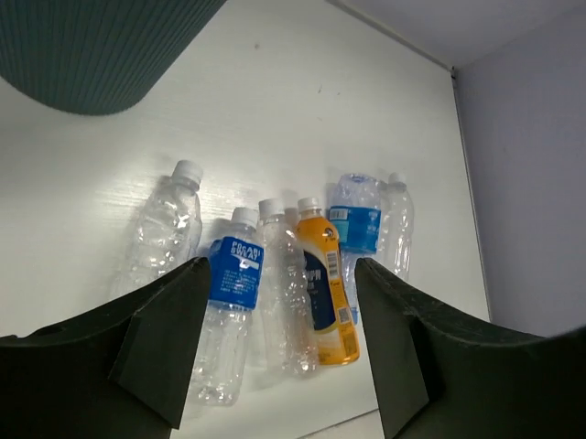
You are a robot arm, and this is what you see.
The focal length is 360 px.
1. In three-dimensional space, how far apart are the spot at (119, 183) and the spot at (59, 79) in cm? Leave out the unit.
11.2
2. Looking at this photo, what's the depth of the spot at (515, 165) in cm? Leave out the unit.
82.1
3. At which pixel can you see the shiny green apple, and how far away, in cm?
Not in this picture.
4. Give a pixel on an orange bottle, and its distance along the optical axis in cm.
(325, 293), 45.0 centimetres
